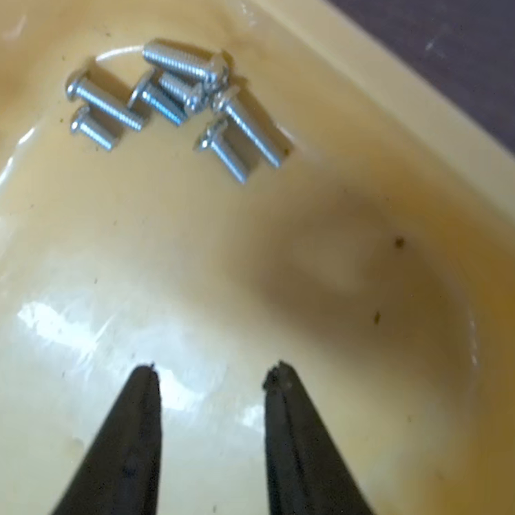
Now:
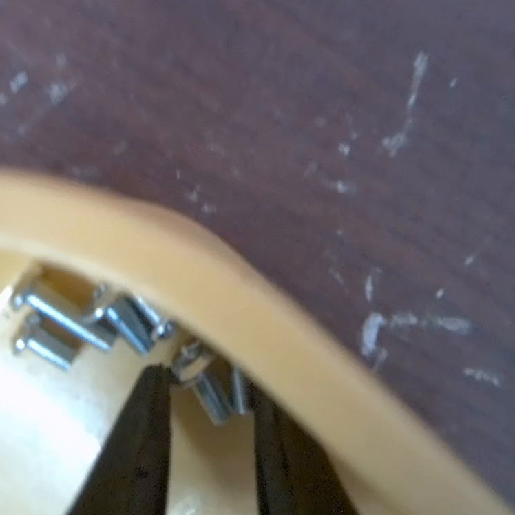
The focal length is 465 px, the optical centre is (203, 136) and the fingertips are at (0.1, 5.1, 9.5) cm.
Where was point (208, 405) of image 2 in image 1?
[230, 164]
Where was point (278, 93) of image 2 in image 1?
out of view
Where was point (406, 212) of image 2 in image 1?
[372, 11]
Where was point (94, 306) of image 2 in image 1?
[131, 93]
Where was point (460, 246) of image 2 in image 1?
[421, 34]
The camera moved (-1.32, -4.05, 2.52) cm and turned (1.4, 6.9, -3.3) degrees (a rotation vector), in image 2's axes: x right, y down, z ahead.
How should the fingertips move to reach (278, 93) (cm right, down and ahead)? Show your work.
Match in image 1: out of view, so can't triangulate
Depth ≈ 10.1 cm
Right of the camera = (x - centre x) * depth / focal length = (278 - 203) * 10.1 / 465 = 1.6 cm
Down from the camera = (y - centre y) * depth / focal length = (93 - 136) * 10.1 / 465 = -0.9 cm
From the fingertips = (right, down, depth) - fingertips = (1.6, -0.9, 10.1) - (0.1, 5.1, 9.5) = (1.5, -6.0, 0.6) cm
If I closed now, would that point be between the fingertips? no
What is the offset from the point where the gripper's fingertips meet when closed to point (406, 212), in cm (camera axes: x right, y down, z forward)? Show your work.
Match in image 1: (372, 11)
Lens distortion: small, but non-square pixels can throw off triangulation
Depth ≈ 10.0 cm
Right of the camera = (x - centre x) * depth / focal length = (406 - 203) * 10.0 / 465 = 4.4 cm
Down from the camera = (y - centre y) * depth / focal length = (212 - 136) * 10.0 / 465 = 1.6 cm
From the fingertips = (right, down, depth) - fingertips = (4.4, 1.6, 10.0) - (0.1, 5.1, 9.5) = (4.3, -3.5, 0.5) cm
If I closed now, would that point be between the fingertips? no
